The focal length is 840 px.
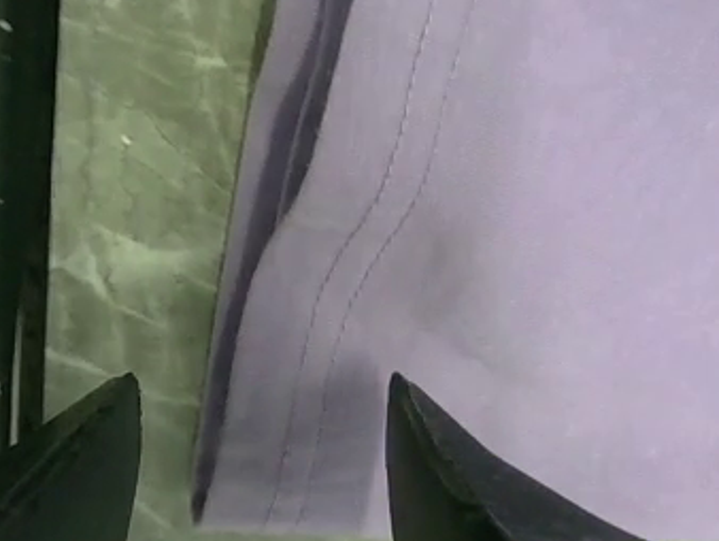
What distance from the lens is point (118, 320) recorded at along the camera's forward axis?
0.496 feet

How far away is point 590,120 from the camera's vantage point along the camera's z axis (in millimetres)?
156

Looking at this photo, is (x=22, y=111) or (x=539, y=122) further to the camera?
(x=539, y=122)

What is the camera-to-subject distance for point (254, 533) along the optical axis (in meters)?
0.177

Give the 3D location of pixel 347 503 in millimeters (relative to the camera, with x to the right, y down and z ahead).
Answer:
(-3, 50, 179)

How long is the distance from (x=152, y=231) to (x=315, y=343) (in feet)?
0.127

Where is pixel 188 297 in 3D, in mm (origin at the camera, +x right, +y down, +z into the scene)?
(-32, 5, 152)

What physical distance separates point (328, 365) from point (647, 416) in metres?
0.073

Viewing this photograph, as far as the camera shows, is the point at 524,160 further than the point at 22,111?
Yes

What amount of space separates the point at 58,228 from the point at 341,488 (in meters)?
0.080

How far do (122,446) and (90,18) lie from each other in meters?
0.069

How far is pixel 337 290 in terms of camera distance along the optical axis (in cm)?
15.8

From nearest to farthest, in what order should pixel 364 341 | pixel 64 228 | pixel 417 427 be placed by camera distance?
pixel 417 427 < pixel 64 228 < pixel 364 341

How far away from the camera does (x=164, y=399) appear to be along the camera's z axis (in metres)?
0.160

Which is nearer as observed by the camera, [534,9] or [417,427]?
[417,427]

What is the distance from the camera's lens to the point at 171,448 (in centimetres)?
16.4

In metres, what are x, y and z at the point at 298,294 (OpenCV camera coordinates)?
(-0.012, 0.005, 0.157)

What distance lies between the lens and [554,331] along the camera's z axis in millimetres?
172

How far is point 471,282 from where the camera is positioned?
16.4 cm

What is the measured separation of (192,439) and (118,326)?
0.095 ft

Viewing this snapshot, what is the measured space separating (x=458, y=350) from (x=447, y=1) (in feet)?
0.219

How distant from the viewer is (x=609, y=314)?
173 millimetres

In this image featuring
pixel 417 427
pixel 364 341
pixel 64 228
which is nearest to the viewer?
pixel 417 427
